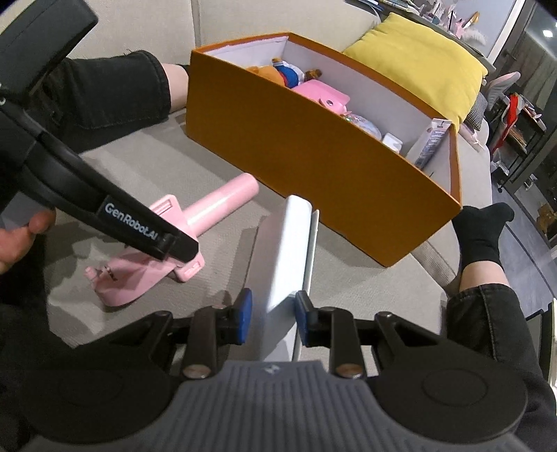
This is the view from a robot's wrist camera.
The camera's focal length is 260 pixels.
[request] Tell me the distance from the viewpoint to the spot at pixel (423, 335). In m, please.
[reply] 0.070 meters
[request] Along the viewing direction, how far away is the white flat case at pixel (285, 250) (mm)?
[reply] 152 millimeters
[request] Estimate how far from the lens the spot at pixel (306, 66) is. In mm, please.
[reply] 343 millimeters
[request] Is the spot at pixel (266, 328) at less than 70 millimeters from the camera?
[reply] no
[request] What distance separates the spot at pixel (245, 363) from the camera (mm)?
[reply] 61 millimeters
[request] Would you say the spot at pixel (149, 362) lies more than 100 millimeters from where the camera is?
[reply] no
